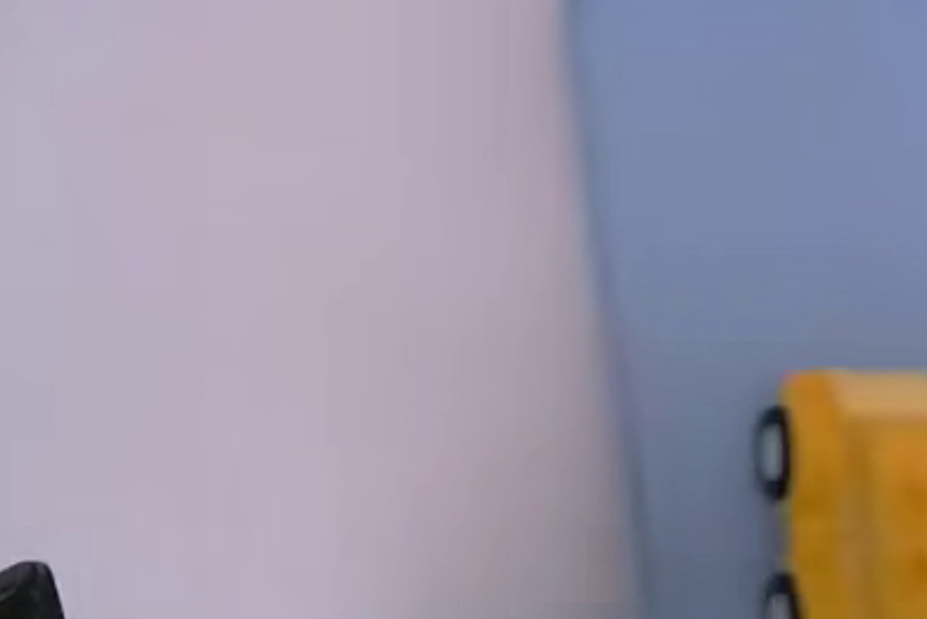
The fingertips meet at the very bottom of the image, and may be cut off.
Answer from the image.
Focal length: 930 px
[request] What's the forward offset of the yellow block vehicle @ (880,473) from the fingertips along the tool axis?
[reply] Roughly 12.0 centimetres
